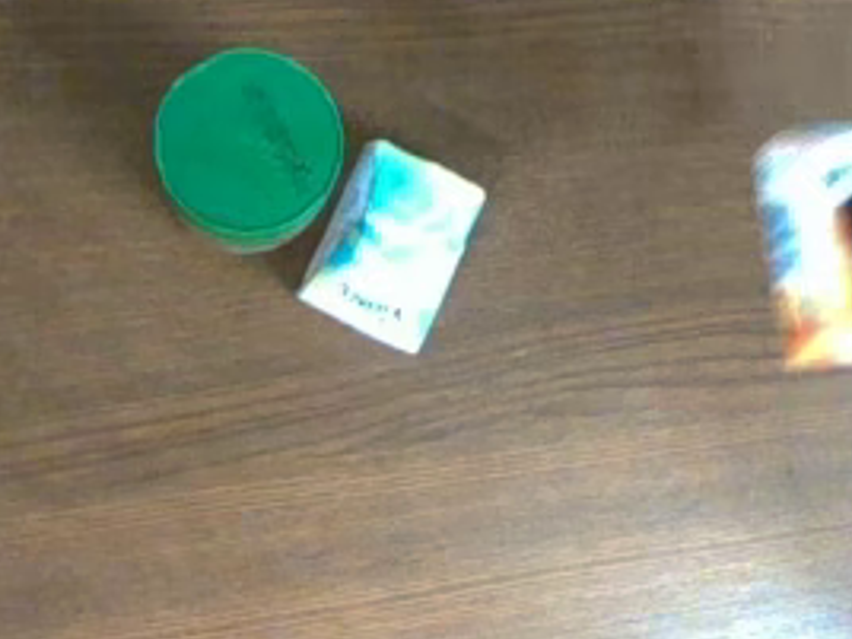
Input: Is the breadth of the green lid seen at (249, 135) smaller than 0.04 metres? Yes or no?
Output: no
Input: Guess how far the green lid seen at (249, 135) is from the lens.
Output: about 36.3 centimetres
